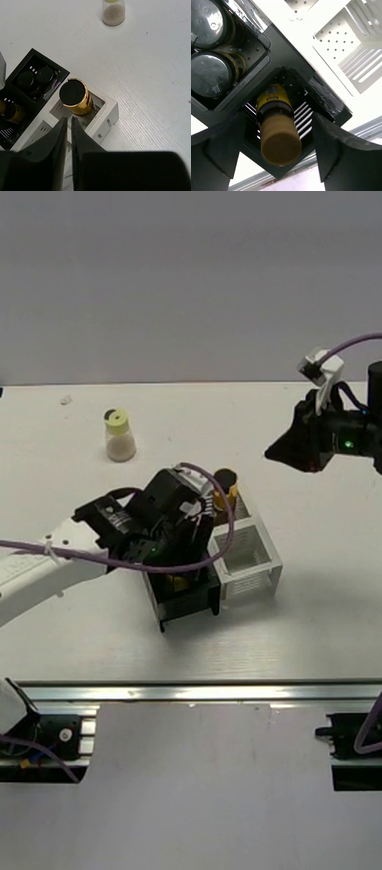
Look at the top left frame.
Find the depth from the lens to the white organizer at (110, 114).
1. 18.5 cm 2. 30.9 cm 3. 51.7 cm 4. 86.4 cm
2
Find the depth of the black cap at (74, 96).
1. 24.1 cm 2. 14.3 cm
1
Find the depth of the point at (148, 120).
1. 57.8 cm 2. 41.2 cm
2
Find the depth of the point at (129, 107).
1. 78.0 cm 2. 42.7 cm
2
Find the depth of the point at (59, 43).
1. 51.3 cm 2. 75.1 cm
1
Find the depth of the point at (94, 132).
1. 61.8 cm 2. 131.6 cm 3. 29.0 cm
3
